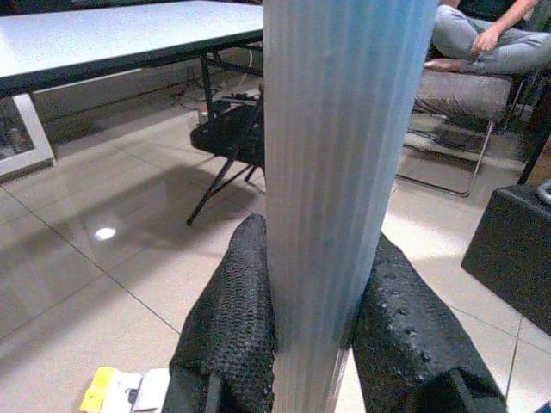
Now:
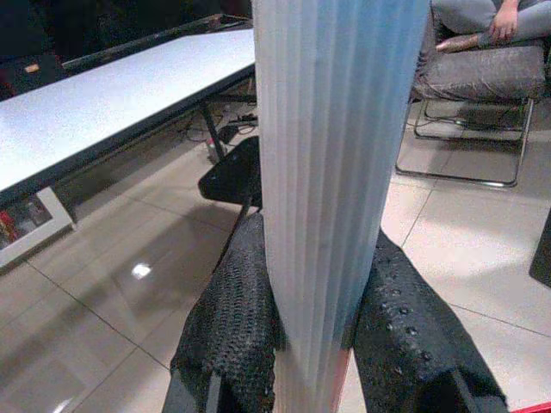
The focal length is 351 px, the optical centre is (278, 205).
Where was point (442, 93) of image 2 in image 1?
[420, 101]
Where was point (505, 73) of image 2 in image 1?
[475, 95]
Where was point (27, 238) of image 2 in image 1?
[3, 163]
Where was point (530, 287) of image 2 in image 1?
[461, 277]
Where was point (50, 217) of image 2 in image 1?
[32, 147]
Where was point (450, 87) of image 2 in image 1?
[428, 98]
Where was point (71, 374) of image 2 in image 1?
[35, 288]
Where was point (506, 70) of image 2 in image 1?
[476, 93]
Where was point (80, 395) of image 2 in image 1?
[43, 307]
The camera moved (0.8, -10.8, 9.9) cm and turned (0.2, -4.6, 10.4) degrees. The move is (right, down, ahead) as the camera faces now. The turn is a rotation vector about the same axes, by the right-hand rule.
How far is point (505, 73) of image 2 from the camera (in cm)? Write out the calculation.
In image 1: (475, 95)
Lens distortion: small
Without the rotation = (475, 95) rotated by (-0.2, 4.6, -10.4) degrees = (489, 53)
Parallax in y = 53 − 73 = -20 px
Pixels from centre = 53 − 205 = -152 px
Depth = (focal length × move down − pixels from centre × move ahead) / parallax = (351 × (-10.8) − (-152) × 9.9) / (-20) = (-3790.8 − (-1504.8)) / (-20) = -2286 / (-20) = 114.3 cm
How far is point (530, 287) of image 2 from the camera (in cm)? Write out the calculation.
In image 1: (461, 277)
Lens distortion: small
Without the rotation = (461, 277) rotated by (-0.2, 4.6, -10.4) degrees = (509, 243)
Parallax in y = 243 − 287 = -44 px
Pixels from centre = 243 − 205 = 38 px
Depth = (focal length × move down − pixels from centre × move ahead) / parallax = (351 × (-10.8) − 38 × 9.9) / (-44) = (-3790.8 − 376.2) / (-44) = -4167 / (-44) = 94.7 cm
